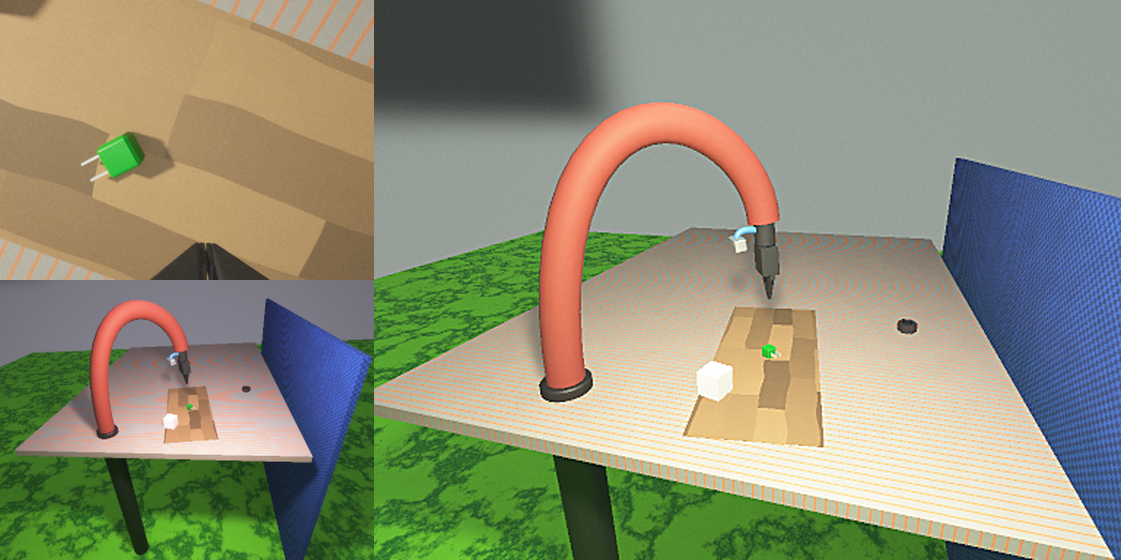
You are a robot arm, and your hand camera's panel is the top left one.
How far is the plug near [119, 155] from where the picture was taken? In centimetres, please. Roughly 20.3 centimetres.
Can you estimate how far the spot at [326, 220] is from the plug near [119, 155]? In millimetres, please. Roughly 157 millimetres.
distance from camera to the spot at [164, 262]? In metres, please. Roughly 0.240 metres.
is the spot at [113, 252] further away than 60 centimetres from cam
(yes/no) No.
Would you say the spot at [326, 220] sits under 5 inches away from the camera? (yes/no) No.
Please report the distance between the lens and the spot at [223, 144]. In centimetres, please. Roughly 22.1 centimetres.
